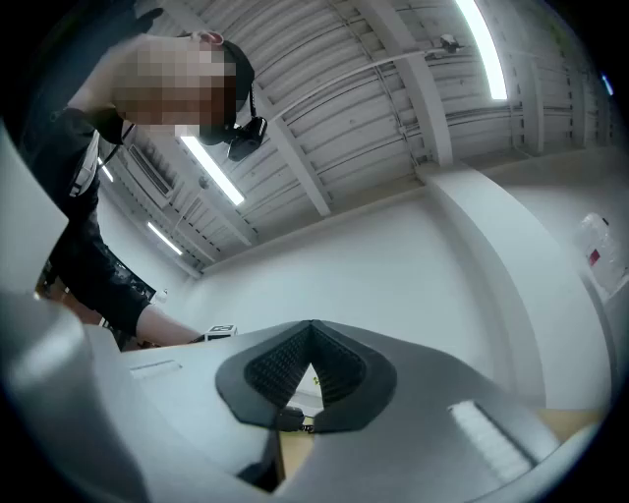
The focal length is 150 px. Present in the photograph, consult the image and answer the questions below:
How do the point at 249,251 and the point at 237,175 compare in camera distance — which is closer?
the point at 237,175

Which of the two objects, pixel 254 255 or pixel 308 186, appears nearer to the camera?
pixel 308 186

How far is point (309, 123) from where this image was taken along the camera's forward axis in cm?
139.4

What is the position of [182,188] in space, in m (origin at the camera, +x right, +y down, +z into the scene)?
(-2.168, -1.005, 1.832)

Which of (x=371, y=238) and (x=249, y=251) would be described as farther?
(x=249, y=251)

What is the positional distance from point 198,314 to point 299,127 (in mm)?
3257

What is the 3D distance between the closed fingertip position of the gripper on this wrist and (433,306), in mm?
1081

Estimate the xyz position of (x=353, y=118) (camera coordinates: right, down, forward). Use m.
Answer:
(0.413, -1.438, 1.283)

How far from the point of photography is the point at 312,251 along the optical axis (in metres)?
1.696

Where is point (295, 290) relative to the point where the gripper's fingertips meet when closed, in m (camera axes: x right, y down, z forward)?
(-0.197, 0.358, 1.356)

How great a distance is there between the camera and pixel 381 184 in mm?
1744

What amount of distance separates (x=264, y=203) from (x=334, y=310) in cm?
177.1

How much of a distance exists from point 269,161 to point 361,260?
159.3 cm

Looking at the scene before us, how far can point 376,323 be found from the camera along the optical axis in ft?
3.025

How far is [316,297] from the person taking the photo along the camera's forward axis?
1.298m

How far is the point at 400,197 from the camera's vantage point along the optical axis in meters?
1.471

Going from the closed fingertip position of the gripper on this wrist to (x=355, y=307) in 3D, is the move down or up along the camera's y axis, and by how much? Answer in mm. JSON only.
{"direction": "down", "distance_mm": 387}

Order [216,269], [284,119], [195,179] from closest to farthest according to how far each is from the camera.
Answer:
1. [284,119]
2. [195,179]
3. [216,269]

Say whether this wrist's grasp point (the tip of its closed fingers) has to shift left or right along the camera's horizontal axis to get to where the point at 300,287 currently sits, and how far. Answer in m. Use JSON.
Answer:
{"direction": "left", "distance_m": 0.146}

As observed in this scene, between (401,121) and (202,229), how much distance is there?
3.594 m

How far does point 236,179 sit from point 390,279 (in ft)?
7.415

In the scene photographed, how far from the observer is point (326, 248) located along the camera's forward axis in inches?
63.75

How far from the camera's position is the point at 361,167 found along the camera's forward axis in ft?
5.428

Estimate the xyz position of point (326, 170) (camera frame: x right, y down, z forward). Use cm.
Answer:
(14.4, -101.2, 175.8)

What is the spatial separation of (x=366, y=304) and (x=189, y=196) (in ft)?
9.554

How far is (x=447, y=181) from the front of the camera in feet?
3.303

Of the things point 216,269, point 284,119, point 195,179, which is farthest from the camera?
point 216,269
